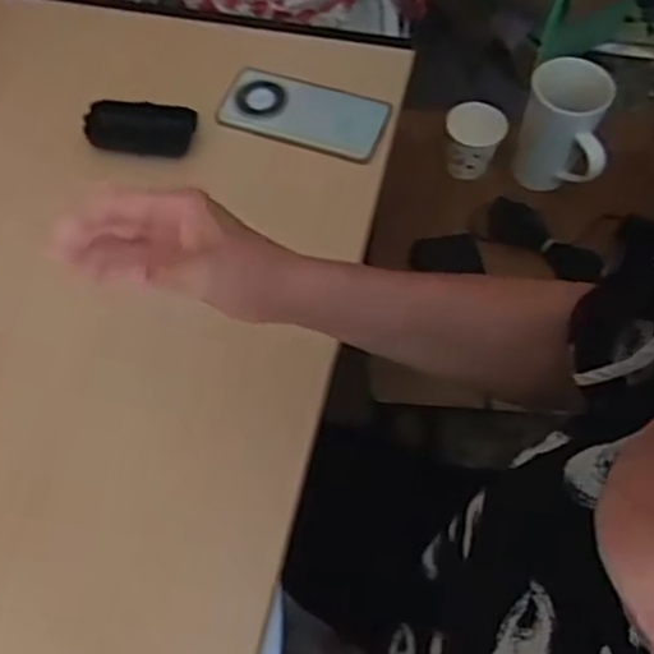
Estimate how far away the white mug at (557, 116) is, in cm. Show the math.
Edges: (580, 57), (551, 190)
Actual size parallel to the image plane ≈ 16.5 cm
Size in pixels = √((580 - 551)² + (190 - 57)²) = 136 px
Focal length ≈ 780 px
Distance = focal length × actual size / size in pixels = 780 × 16.5 / 136 = 94.6 cm
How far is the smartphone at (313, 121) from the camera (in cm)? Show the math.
Edges: (228, 91), (381, 135)
Actual size parallel to the image plane ≈ 16.1 cm
Size in pixels = √((381 - 228)² + (135 - 91)²) = 159 px
Distance = focal length × actual size / size in pixels = 780 × 16.1 / 159 = 79.0 cm
